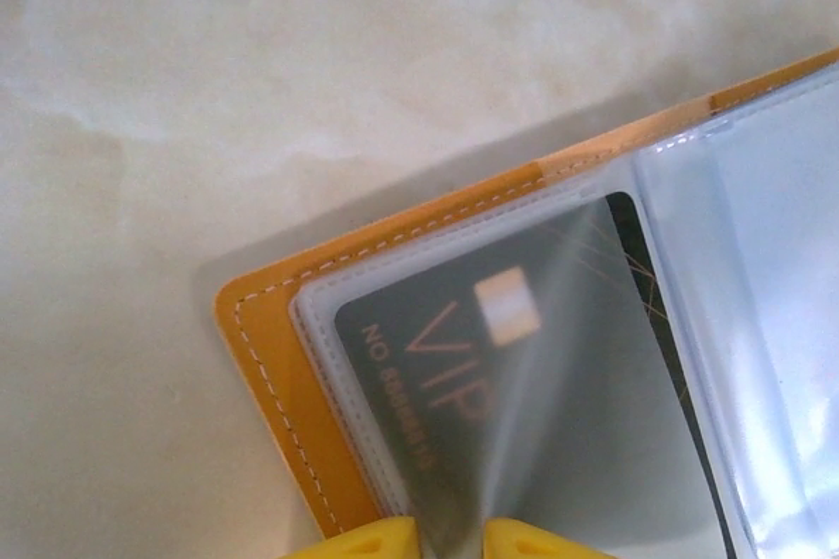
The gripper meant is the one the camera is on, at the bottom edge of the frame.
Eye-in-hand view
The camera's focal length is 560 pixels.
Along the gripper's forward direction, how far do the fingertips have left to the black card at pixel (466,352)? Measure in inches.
0.4in.
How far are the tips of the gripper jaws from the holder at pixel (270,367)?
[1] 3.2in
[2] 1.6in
2
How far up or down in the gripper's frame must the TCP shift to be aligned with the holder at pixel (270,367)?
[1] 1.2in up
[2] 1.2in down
1
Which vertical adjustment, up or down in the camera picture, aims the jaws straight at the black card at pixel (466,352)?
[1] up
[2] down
1
